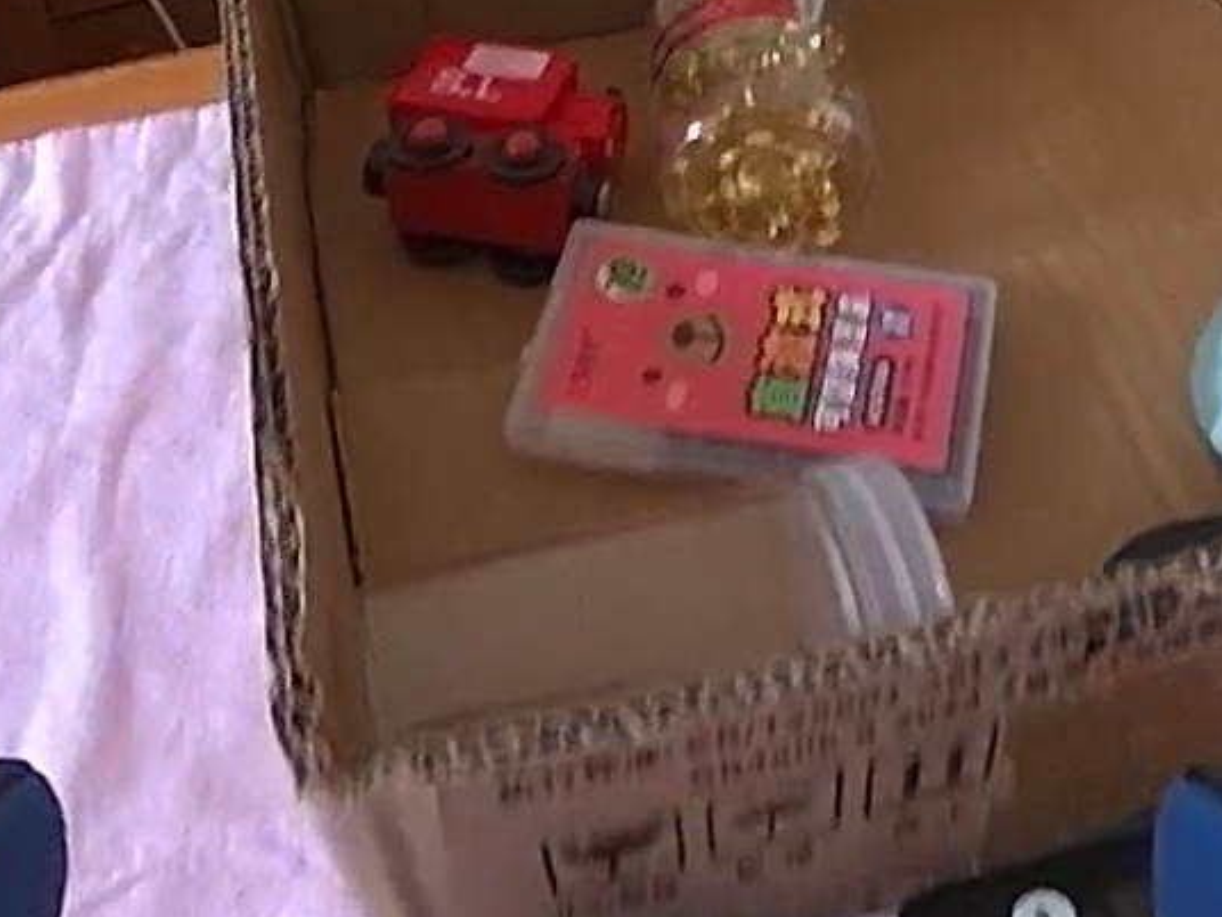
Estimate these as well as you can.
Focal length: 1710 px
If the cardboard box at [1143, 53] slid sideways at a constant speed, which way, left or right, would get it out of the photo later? left
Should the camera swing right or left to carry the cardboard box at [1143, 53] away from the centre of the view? left
